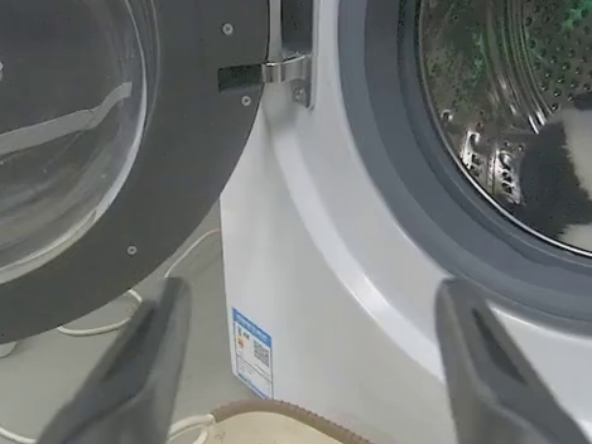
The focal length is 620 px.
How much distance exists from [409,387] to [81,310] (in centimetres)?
28.2

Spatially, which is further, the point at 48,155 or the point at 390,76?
the point at 390,76

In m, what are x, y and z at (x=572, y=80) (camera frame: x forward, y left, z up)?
(0.712, -0.313, 0.161)

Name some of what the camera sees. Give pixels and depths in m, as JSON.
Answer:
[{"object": "washing machine door", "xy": [198, 129], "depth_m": 0.472}]

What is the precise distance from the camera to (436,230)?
1.514 ft

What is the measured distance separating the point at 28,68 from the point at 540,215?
1.489 ft

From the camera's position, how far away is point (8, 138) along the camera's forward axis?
372mm

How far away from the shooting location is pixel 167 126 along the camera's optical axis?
457mm

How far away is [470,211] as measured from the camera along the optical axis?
489 millimetres

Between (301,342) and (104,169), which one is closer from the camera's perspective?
(104,169)

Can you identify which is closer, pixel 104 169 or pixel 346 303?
pixel 104 169

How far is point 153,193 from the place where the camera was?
478 mm

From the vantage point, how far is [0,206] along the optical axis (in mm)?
388

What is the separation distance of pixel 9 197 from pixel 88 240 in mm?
93

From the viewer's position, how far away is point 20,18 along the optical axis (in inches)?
13.60

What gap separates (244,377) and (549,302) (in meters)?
0.427

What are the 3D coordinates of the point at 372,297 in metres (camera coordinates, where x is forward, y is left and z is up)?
(0.524, -0.064, -0.064)

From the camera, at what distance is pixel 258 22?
1.511 ft
